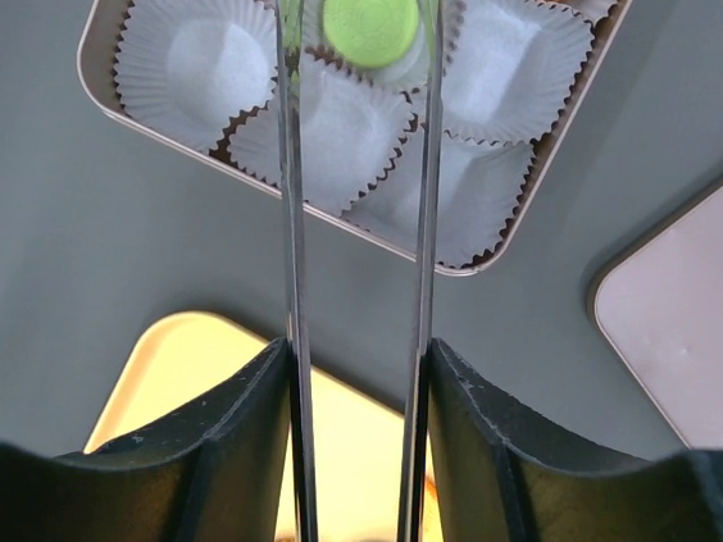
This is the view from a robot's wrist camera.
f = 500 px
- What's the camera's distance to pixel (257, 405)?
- 9.5 cm from the camera.
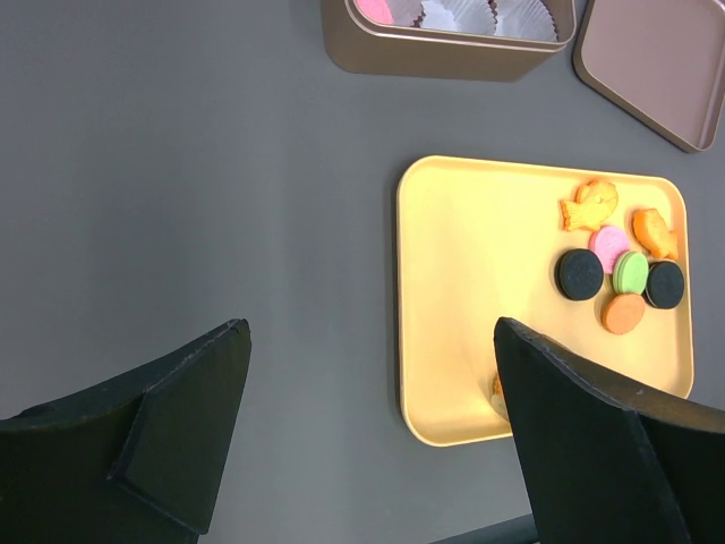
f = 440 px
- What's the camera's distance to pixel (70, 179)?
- 26.7 cm from the camera.
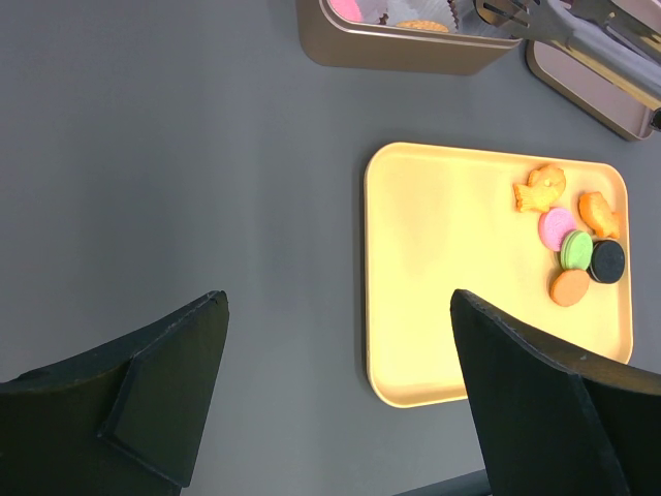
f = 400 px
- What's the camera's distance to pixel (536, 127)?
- 40.8 cm from the camera.
